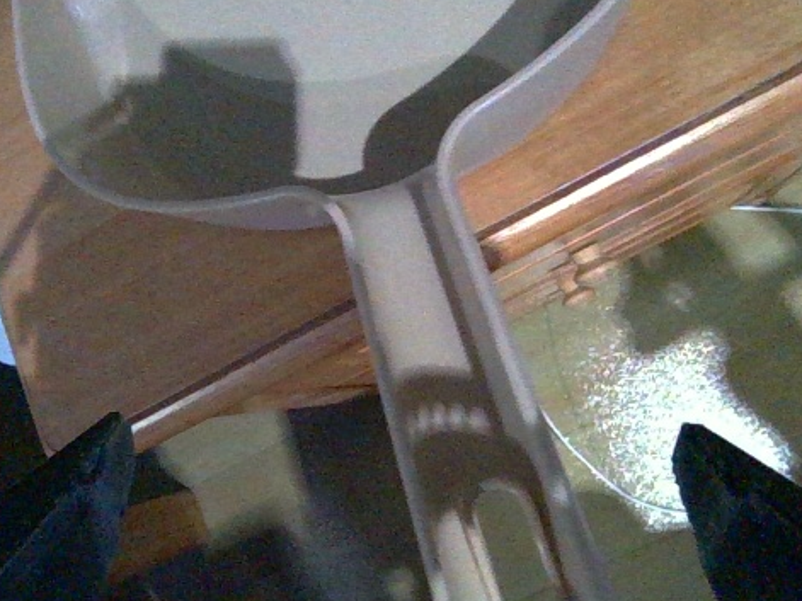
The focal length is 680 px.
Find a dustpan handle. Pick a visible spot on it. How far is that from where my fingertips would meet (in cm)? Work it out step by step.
Where the fingertips would meet: pixel (399, 442), depth ≈ 10.2 cm
Dustpan handle: pixel (469, 428), depth ≈ 14.2 cm
Ahead = object depth - fingertip depth = 14.2 - 10.2 = 4.0 cm
Right of the fingertips ≈ 1.8 cm
Down from the fingertips ≈ 0.6 cm
Total distance = √(ahead² + right² + down²) = √(4.0² + 1.8² + 0.6²) = 4.4 cm
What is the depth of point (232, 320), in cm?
24.8
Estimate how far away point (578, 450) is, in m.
0.66
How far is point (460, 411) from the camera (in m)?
0.14
